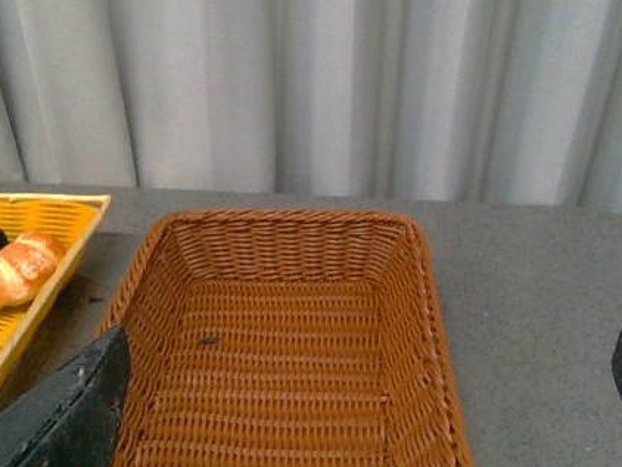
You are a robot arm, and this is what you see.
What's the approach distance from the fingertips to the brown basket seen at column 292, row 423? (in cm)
Roughly 20 centimetres ahead of the tips.
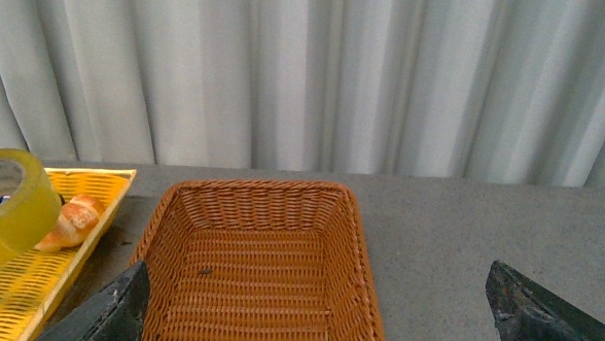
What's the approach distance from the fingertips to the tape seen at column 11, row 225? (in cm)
Roughly 20 centimetres ahead of the tips.
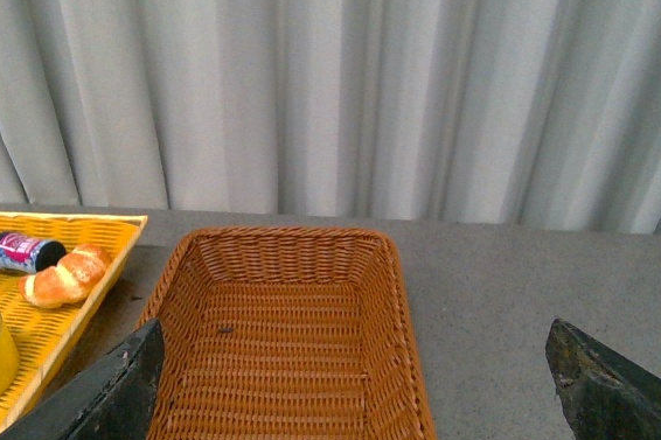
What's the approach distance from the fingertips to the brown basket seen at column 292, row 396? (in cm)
Roughly 20 centimetres ahead of the tips.
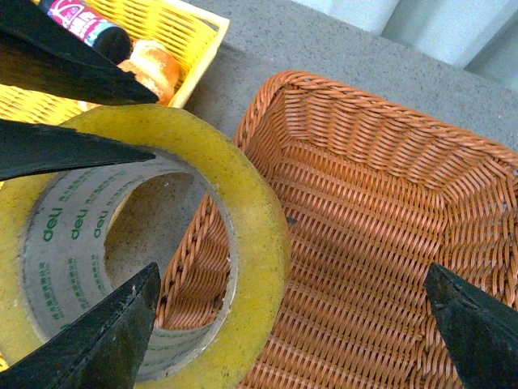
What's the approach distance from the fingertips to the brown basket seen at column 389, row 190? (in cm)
Roughly 20 centimetres ahead of the tips.
